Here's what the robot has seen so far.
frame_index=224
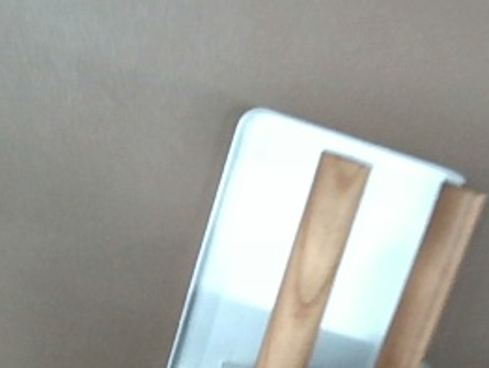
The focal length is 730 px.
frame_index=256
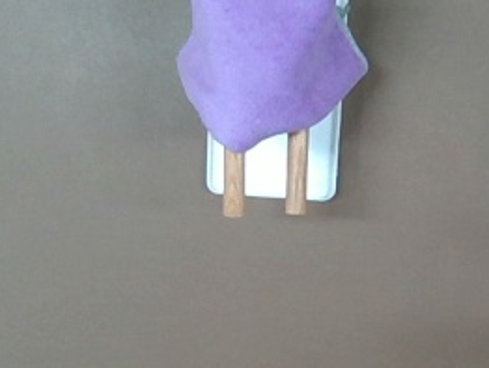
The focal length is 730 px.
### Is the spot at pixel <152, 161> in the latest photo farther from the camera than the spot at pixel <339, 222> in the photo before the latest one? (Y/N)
Y.

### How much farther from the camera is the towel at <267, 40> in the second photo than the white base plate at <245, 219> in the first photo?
5.0 in.

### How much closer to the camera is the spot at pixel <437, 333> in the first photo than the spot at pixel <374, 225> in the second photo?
10.2 in.

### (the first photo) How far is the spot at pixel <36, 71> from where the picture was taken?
13.2 in.

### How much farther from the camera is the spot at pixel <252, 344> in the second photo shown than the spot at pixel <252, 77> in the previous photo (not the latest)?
11.4 in.

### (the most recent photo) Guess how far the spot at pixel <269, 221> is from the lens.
24.0 in.

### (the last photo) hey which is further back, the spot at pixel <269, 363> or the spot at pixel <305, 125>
The spot at pixel <269, 363>.

